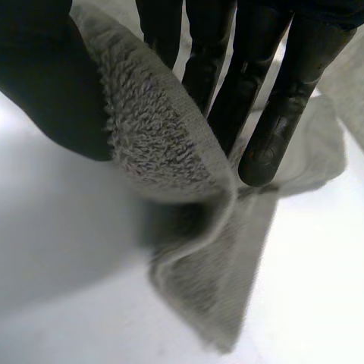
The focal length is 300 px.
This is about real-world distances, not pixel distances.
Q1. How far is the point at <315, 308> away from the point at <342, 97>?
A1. About 49.4 centimeters.

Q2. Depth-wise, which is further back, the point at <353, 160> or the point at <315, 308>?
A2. The point at <353, 160>.

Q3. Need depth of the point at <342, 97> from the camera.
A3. About 61.4 centimeters.

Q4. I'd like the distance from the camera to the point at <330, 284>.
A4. About 28.7 centimeters.

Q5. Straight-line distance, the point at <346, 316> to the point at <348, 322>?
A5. About 0.5 centimeters.

